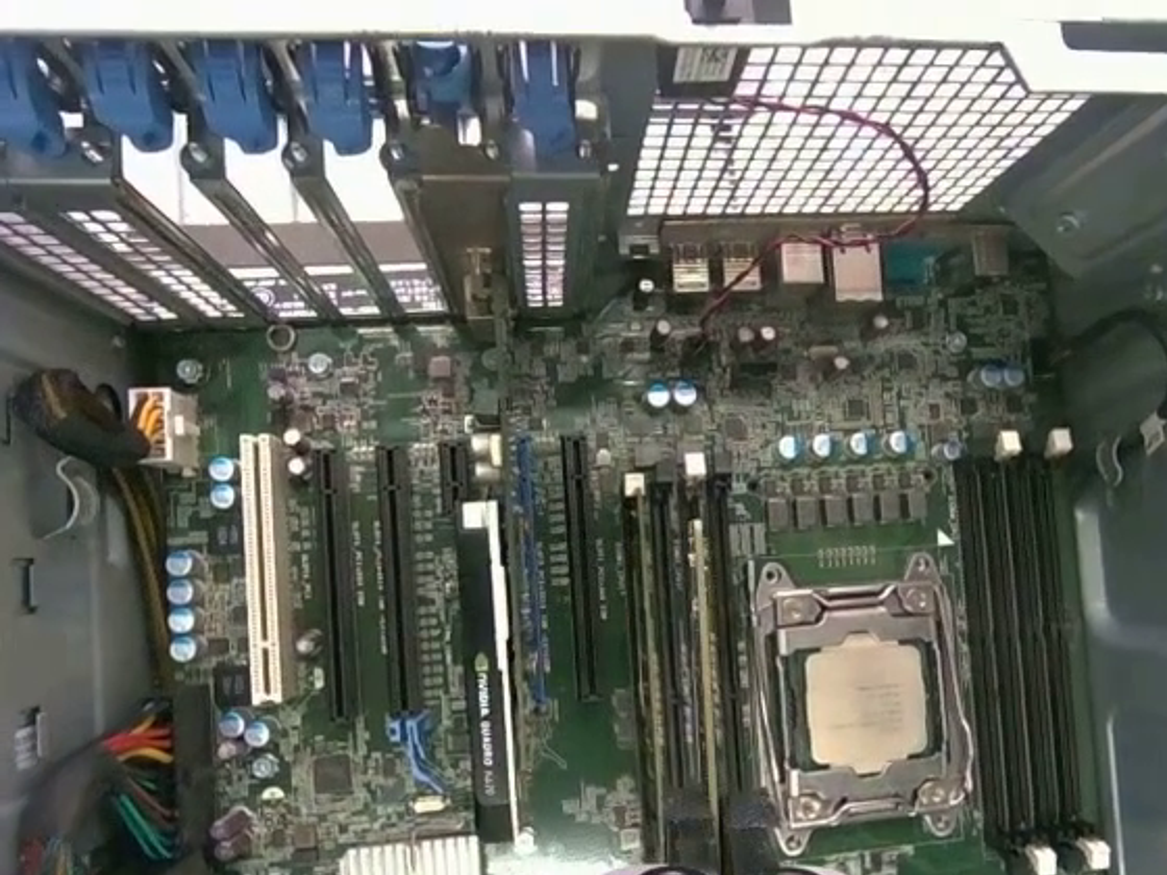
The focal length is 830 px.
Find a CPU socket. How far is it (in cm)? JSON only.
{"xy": [863, 734], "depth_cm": 28.9}
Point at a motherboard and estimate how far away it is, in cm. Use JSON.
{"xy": [538, 594], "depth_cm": 28.3}
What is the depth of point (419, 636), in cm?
27.6
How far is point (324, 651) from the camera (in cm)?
27.2
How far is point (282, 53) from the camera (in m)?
0.158
